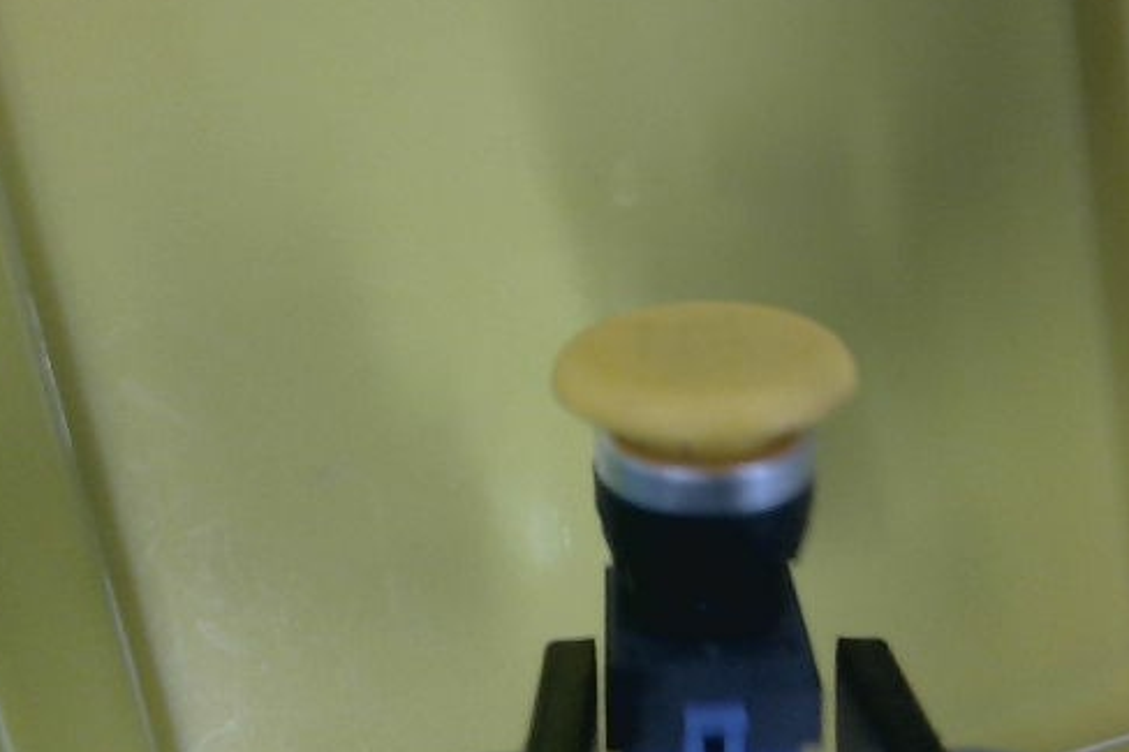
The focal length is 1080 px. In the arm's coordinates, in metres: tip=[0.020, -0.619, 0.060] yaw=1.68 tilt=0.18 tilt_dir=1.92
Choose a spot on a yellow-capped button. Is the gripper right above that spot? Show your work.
Yellow-capped button: pixel (690, 380)
Going straight down, the gripper lands at: (715, 704)
Error right in the image ≈ -0.006 m
Error up in the image ≈ 0.050 m
Image right, in the arm's axes = (cos(yaw), sin(yaw)) = (cos(1.68), sin(1.68)) = (-0.109, 0.994)
Image up, in the arm's axes = (-sin(yaw), cos(yaw)) = (-0.994, -0.109)
Move = error right × image right + error up × image up = -0.006 × (-0.109, 0.994) + 0.050 × (-0.994, -0.109) = (-0.049, -0.011) m
New position = tip + move = (0.020, -0.619) + (-0.049, -0.011) = (-0.029, -0.630) m
Distance to move = √((-0.049)² + (-0.011)²) = 0.050 m
Lined up (within 0.02 m)? 0.050 ≥ 0.02, so no
